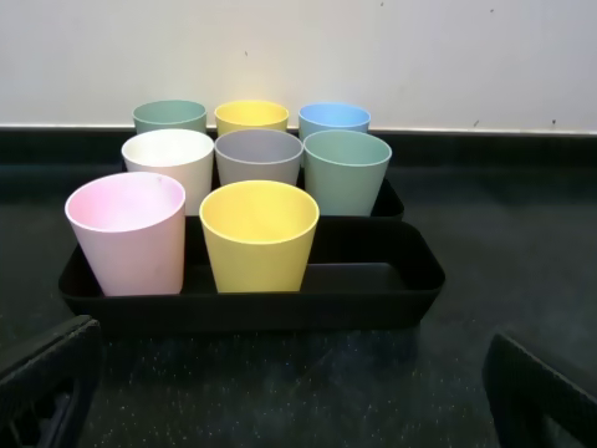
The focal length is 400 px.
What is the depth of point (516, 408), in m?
0.085
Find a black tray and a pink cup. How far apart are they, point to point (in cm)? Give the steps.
Black tray: pixel (406, 266), depth ≈ 33.3 cm
Pink cup: pixel (128, 233), depth ≈ 23.7 cm
Gap in the image plane ≈ 19.7 cm
Depth gap = 33.3 − 23.7 = 9.6 cm
Straight-line distance = √(gap in the image plane² + depth gap²) = √(19.7² + 9.6²) = 21.9 cm
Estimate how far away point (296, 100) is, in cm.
47.1
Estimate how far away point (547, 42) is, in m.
0.455
